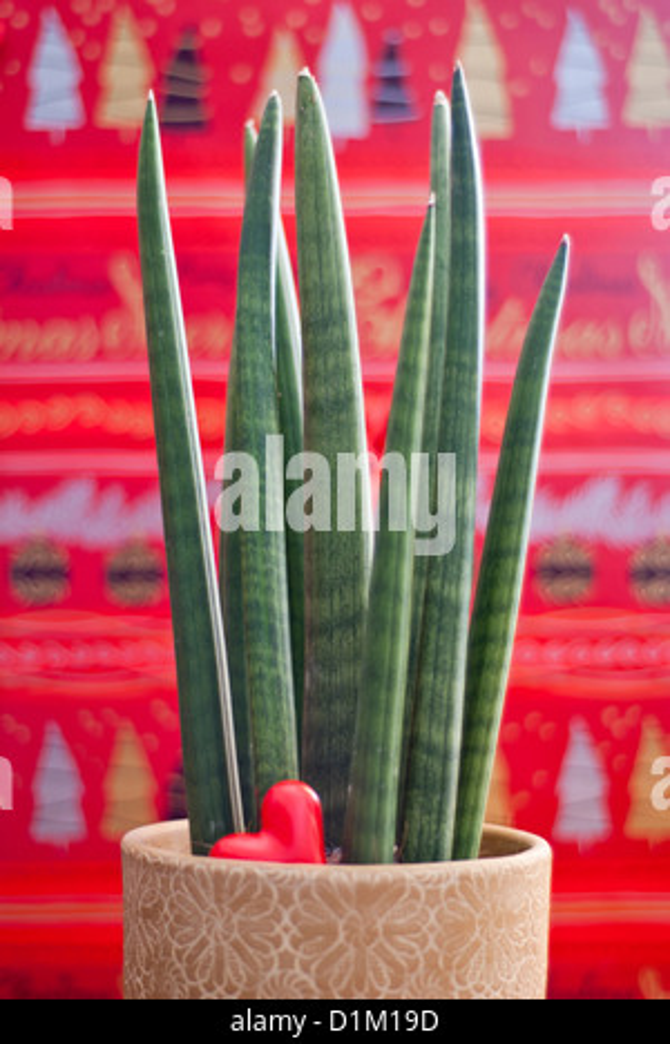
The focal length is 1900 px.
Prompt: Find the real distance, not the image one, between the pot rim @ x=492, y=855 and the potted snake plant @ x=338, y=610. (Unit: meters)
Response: 0.105 meters.

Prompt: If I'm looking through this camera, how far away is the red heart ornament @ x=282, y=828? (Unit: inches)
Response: 22.1 inches.

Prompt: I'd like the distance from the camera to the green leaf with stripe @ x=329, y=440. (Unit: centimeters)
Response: 59.0 centimeters.

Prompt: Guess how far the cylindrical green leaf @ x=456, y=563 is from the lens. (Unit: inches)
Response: 23.4 inches.

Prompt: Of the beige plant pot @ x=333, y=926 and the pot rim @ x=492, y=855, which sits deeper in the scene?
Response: The pot rim.

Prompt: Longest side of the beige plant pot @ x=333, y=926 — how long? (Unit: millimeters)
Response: 120 millimeters.

